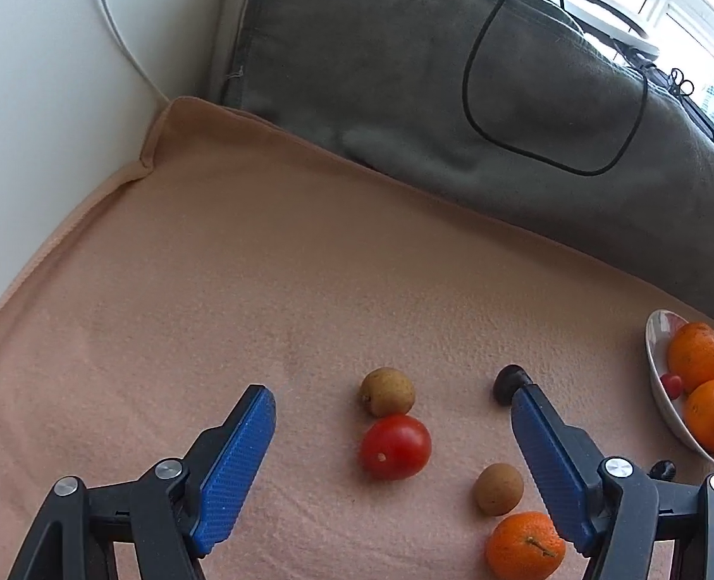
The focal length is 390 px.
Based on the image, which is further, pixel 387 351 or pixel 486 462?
pixel 387 351

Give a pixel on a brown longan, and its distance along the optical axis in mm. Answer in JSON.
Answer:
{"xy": [387, 392], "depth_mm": 179}

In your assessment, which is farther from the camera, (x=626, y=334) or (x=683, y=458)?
(x=626, y=334)

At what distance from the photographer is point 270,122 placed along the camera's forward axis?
0.310 m

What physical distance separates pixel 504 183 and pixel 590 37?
0.370 meters

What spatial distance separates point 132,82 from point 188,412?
214mm

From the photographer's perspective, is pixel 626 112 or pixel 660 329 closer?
pixel 626 112

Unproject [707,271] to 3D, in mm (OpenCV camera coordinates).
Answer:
(416, -22, 323)

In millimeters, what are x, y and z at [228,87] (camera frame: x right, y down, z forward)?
(-113, -171, 287)

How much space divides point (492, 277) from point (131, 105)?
303mm

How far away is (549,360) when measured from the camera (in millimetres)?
252

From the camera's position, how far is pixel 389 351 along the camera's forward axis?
22.2 centimetres

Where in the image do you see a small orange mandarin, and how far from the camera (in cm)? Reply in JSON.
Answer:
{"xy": [525, 548], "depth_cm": 12.9}

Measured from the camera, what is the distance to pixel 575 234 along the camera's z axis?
319 millimetres

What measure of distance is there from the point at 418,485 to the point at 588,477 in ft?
0.394

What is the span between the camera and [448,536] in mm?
152

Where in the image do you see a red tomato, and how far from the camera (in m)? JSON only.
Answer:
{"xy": [396, 447], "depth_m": 0.159}

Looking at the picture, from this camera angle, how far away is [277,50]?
10.81 inches

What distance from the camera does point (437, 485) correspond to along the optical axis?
0.172 meters

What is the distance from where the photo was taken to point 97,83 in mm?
171
